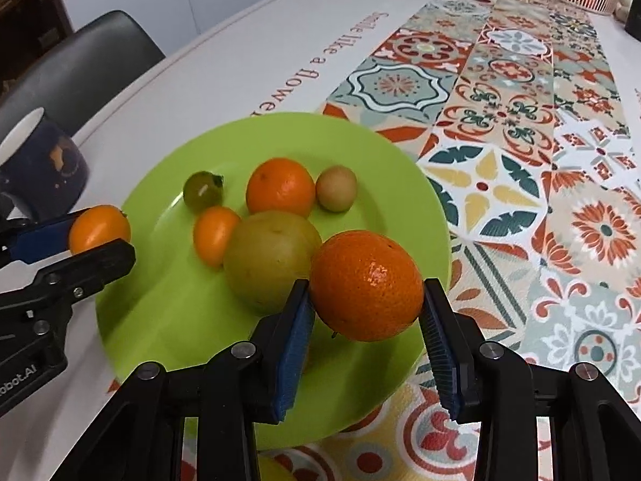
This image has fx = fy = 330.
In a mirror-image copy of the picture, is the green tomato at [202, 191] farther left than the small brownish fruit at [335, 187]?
no

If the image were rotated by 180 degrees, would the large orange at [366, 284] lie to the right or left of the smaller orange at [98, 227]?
left

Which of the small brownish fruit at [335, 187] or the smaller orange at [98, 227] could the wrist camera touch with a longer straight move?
the small brownish fruit

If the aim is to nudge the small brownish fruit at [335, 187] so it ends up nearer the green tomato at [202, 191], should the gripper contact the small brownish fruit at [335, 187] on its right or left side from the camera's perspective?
right

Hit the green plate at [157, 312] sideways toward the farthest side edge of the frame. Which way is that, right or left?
right

